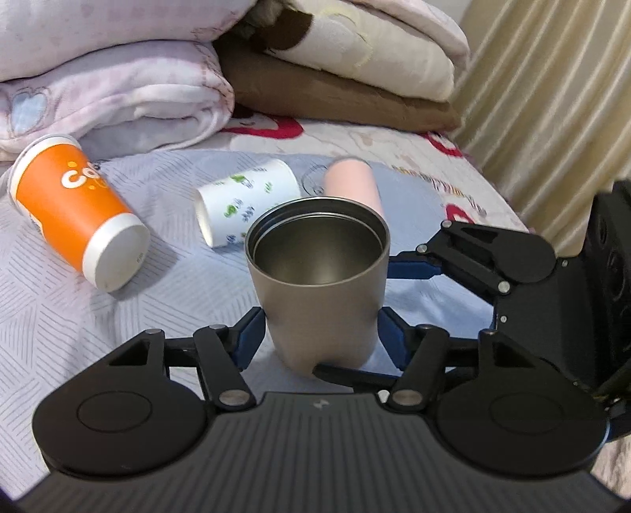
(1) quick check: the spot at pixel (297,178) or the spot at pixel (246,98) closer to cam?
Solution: the spot at pixel (297,178)
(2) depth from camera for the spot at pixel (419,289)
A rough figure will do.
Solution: 308 mm
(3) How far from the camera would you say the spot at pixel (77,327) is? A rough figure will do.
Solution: 149 mm
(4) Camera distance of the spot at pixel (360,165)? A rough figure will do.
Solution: 320 mm
